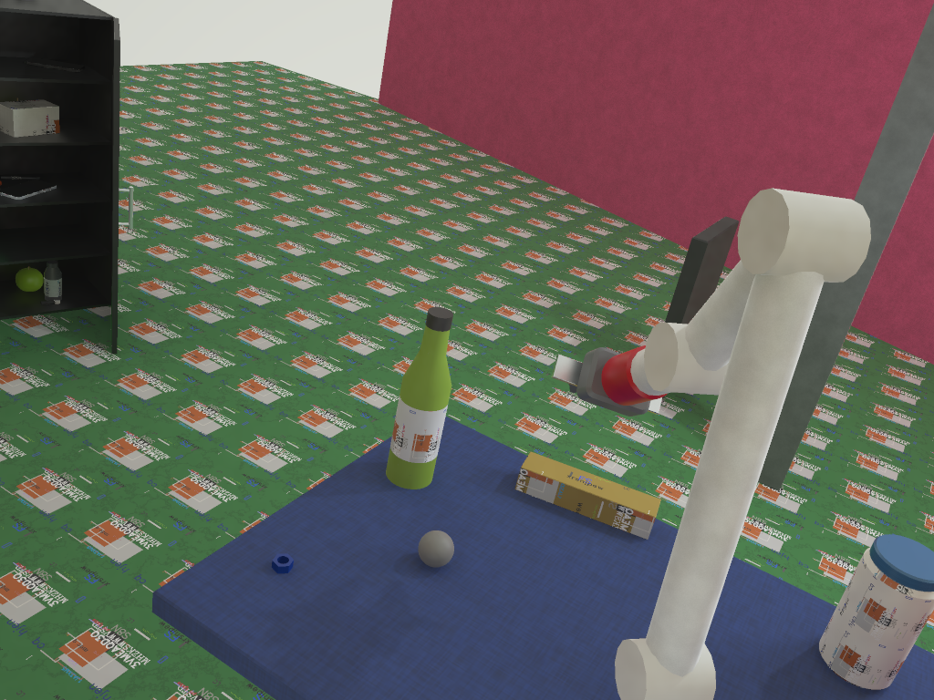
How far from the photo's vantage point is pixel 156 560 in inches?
68.89

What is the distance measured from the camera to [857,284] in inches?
85.50

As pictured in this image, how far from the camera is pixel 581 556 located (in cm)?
101.8

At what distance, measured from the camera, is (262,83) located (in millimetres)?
5930

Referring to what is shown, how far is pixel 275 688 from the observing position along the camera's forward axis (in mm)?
788

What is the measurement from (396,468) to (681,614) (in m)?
0.467

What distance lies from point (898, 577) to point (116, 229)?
6.620ft

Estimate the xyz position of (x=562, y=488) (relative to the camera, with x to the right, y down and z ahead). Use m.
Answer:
(0.120, 0.174, 1.087)

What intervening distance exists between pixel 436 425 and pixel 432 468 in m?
0.069

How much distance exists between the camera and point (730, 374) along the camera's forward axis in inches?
24.57

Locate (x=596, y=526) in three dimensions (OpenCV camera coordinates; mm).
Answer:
(163, 221, 1077)

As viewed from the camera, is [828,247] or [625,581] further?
[625,581]

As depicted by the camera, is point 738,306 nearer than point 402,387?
Yes

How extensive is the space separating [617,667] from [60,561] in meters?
1.344

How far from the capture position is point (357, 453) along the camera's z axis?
2218 millimetres

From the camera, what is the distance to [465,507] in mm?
1060

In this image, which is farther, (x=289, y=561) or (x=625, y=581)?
(x=625, y=581)
